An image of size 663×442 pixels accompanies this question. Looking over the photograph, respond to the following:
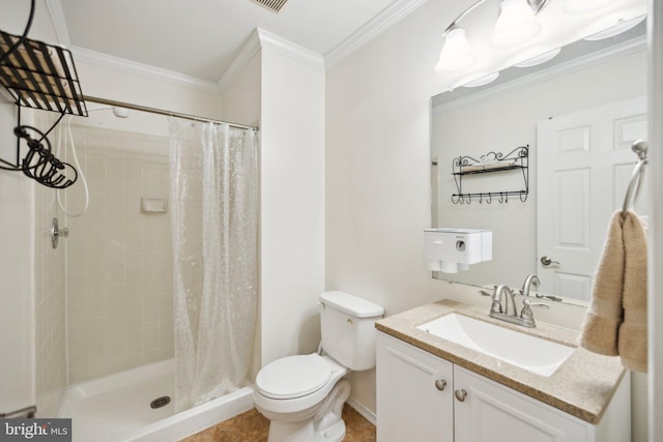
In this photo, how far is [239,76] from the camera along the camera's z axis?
2.18m

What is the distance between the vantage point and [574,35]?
0.99 m

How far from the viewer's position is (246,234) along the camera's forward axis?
182 cm

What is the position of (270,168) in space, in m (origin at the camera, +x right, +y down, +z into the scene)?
(-0.41, -0.36, 1.87)

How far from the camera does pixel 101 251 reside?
208 centimetres

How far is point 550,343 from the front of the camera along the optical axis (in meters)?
0.96

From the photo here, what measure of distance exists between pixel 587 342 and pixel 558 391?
15 cm

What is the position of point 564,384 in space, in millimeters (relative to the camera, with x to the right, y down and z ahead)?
(608, 428, 722)

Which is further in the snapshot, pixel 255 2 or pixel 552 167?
pixel 255 2

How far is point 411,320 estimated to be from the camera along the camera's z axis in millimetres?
1167

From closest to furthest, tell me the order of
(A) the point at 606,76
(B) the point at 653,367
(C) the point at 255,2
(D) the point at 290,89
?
(B) the point at 653,367, (A) the point at 606,76, (C) the point at 255,2, (D) the point at 290,89

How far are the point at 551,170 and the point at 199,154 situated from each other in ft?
5.89

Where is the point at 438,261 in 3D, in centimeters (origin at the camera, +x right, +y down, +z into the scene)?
(49, 19, 127)

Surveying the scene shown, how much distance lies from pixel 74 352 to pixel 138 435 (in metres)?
1.00

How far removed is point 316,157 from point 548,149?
4.62ft

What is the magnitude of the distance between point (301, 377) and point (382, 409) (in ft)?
1.62

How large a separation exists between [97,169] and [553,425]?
111 inches

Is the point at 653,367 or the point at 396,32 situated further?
the point at 396,32

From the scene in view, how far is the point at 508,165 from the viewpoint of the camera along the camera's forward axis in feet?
3.85

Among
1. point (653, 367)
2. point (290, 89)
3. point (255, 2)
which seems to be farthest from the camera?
point (290, 89)

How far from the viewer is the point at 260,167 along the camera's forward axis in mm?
1839

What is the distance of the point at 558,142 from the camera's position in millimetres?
1038

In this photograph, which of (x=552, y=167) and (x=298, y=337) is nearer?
(x=552, y=167)
